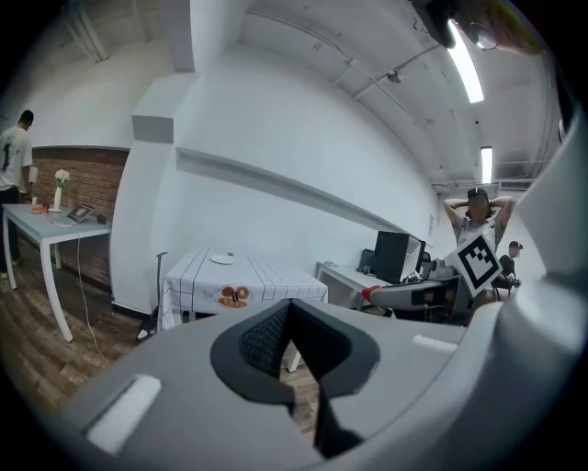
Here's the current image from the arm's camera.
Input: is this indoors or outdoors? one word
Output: Indoors
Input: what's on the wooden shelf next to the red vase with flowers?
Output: the vase is white, and it's on a table
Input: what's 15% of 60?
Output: 15% of 60 is 9.
Input: depth from camera for pixel x=267, y=117
Output: Close to 99.8 cm.
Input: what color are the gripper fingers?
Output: The gripper fingers are black.
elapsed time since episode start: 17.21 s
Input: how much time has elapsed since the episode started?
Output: 17.21 s
